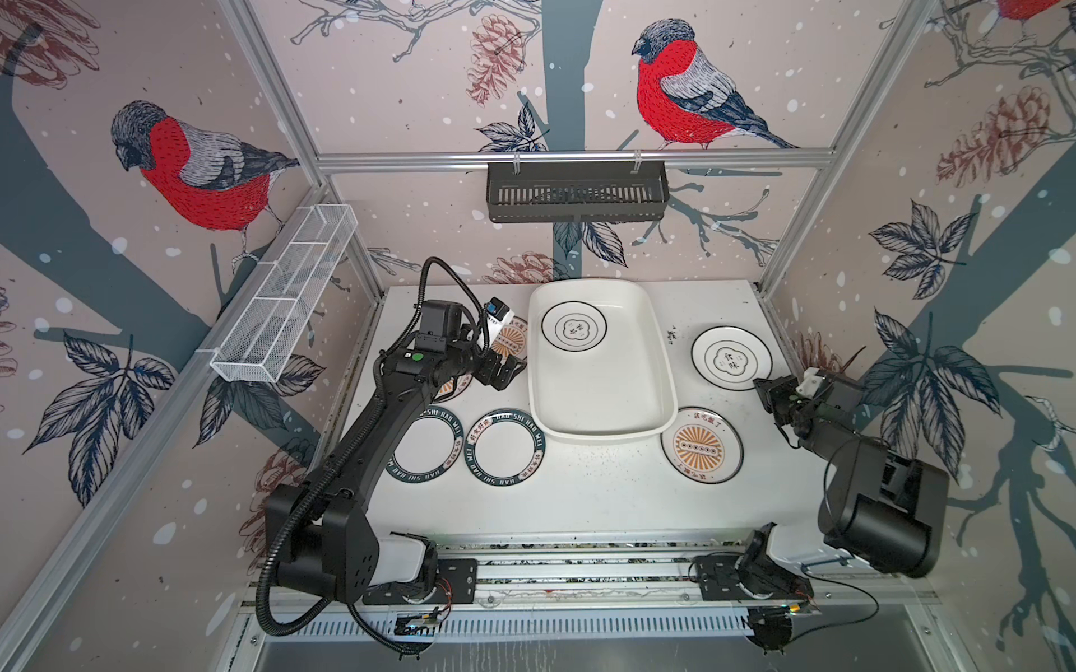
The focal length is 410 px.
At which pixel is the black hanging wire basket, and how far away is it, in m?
(515, 192), 0.956 m
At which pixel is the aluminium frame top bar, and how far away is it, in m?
(773, 158), 0.940 m
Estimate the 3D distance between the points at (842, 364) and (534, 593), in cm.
83.7
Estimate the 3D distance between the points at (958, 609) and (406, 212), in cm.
140.0
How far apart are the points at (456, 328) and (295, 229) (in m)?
0.47
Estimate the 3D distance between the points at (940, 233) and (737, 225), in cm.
47.0
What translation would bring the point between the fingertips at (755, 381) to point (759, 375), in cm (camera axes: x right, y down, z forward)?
1.3, -1.2, 0.7
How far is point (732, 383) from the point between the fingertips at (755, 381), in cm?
5.0
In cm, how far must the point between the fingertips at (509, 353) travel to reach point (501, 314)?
13.7
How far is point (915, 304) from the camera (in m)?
0.72
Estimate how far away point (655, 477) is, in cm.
87.5
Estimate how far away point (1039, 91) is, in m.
0.54
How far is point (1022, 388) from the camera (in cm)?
56.9
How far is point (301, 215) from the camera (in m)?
0.89
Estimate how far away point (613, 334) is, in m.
1.11
